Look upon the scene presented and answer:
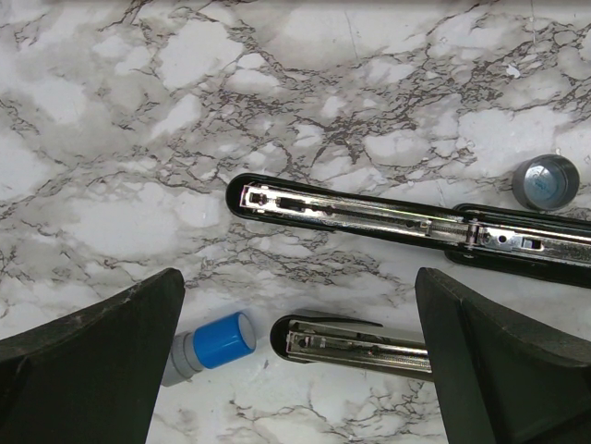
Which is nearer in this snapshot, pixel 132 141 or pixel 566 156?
pixel 566 156

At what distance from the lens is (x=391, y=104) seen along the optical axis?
248 mm

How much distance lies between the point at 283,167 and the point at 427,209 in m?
0.094

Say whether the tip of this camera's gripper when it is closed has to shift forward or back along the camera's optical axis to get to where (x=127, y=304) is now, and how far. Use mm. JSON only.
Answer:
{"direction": "back", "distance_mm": 42}

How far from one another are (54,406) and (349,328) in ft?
0.575

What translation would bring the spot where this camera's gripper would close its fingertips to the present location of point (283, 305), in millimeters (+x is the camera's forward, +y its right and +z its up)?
(113, -10, -34)

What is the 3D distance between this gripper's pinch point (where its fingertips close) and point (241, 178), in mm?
107

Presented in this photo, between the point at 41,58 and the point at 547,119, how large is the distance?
0.338 meters

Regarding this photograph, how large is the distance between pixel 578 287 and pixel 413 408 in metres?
0.127

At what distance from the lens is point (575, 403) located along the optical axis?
0.058 m

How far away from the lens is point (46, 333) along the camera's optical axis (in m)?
0.089

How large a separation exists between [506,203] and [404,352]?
0.362 feet

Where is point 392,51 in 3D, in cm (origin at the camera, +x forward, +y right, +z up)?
(24.8, 6.1, 10.7)

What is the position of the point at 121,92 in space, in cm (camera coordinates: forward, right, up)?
(27.9, -11.8, 8.7)

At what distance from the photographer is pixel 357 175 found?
0.828ft

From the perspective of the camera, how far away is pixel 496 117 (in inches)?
9.35

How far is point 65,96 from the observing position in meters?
0.286

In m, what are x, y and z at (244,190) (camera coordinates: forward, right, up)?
(0.237, -0.030, 0.019)

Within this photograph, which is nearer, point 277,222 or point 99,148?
point 277,222

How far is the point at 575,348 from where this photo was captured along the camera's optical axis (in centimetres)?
7.3

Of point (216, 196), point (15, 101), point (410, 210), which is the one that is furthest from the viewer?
point (15, 101)

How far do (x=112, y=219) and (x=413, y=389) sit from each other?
23.0 centimetres

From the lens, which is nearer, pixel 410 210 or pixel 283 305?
pixel 410 210

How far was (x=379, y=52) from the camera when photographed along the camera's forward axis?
24.9cm

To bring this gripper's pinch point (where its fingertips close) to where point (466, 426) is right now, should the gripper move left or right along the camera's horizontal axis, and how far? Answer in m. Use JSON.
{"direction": "right", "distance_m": 0.042}

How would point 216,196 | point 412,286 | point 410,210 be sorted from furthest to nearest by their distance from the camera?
point 216,196, point 412,286, point 410,210

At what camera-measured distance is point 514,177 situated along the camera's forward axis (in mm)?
232
